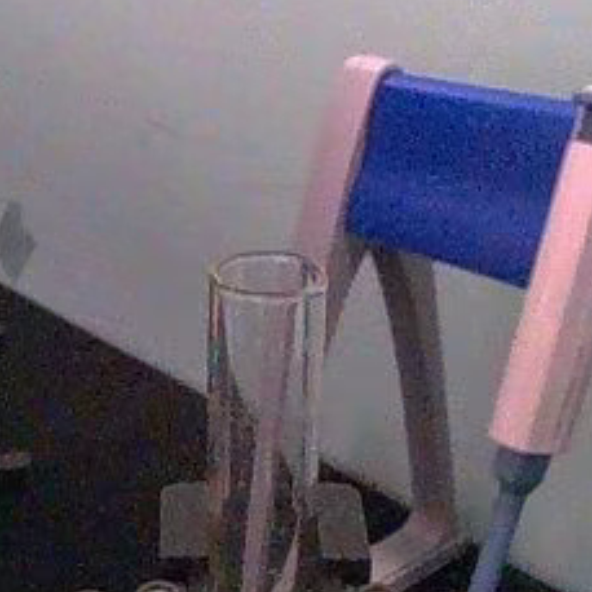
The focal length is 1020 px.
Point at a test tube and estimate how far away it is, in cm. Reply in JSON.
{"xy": [267, 520], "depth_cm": 14.0}
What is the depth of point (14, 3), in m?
0.838
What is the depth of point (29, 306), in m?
0.875
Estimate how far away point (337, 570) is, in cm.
14.3
